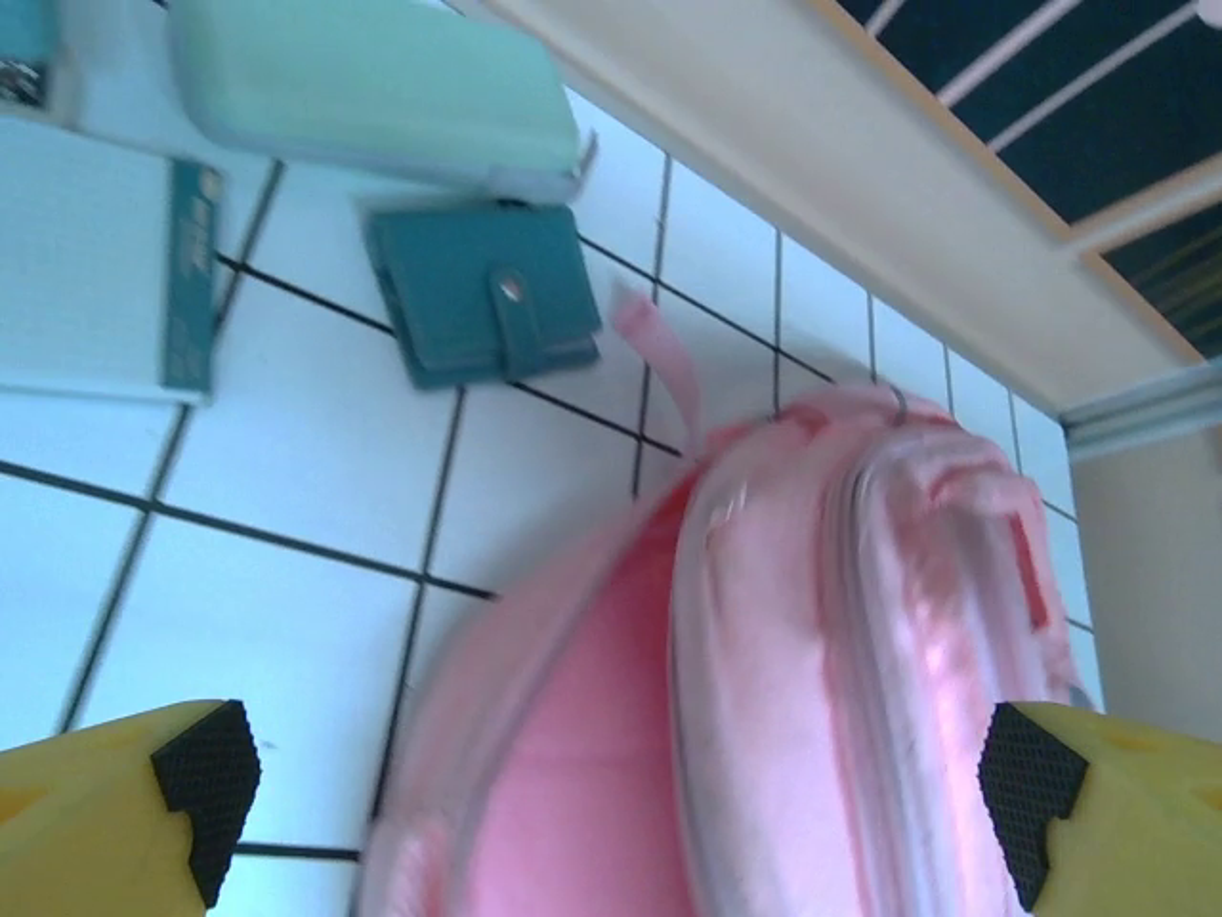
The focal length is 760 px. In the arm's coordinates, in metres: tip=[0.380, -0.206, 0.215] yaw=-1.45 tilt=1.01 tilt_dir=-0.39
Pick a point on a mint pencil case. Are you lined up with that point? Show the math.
Mint pencil case: pixel (375, 86)
Where the gripper would land if it went straight down: (232, 747)
Error right in the image ≈ 0.001 m
Error up in the image ≈ 0.249 m
Image right, in the arm's axes = (cos(yaw), sin(yaw)) = (cos(-1.45), sin(-1.45)) = (0.121, -0.993)
Image up, in the arm's axes = (-sin(yaw), cos(yaw)) = (0.993, 0.121)
Move = error right × image right + error up × image up = 0.001 × (0.121, -0.993) + 0.249 × (0.993, 0.121) = (0.247, 0.029) m
New position = tip + move = (0.380, -0.206) + (0.247, 0.029) = (0.627, -0.177) m
Length of the move = √(0.247² + 0.029²) = 0.249 m
Lined up (within 0.02 m)? 0.249 ≥ 0.02, so no
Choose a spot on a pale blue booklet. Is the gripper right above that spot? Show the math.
Pale blue booklet: pixel (86, 260)
Where the gripper would land if it went straight down: (232, 747)
Error right in the image ≈ -0.075 m
Error up in the image ≈ 0.157 m
Image right, in the arm's axes = (cos(yaw), sin(yaw)) = (cos(-1.45), sin(-1.45)) = (0.121, -0.993)
Image up, in the arm's axes = (-sin(yaw), cos(yaw)) = (0.993, 0.121)
Move = error right × image right + error up × image up = -0.075 × (0.121, -0.993) + 0.157 × (0.993, 0.121) = (0.147, 0.093) m
New position = tip + move = (0.380, -0.206) + (0.147, 0.093) = (0.527, -0.113) m
Length of the move = √(0.147² + 0.093²) = 0.174 m
Lined up (within 0.02 m)? 0.174 ≥ 0.02, so no
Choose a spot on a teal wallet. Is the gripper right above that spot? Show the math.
Teal wallet: pixel (478, 293)
Where the gripper would land if it went straight down: (232, 747)
Error right in the image ≈ 0.065 m
Error up in the image ≈ 0.191 m
Image right, in the arm's axes = (cos(yaw), sin(yaw)) = (cos(-1.45), sin(-1.45)) = (0.121, -0.993)
Image up, in the arm's axes = (-sin(yaw), cos(yaw)) = (0.993, 0.121)
Move = error right × image right + error up × image up = 0.065 × (0.121, -0.993) + 0.191 × (0.993, 0.121) = (0.198, -0.041) m
New position = tip + move = (0.380, -0.206) + (0.198, -0.041) = (0.578, -0.247) m
Length of the move = √(0.198² + (-0.041)²) = 0.202 m
Lined up (within 0.02 m)? 0.202 ≥ 0.02, so no
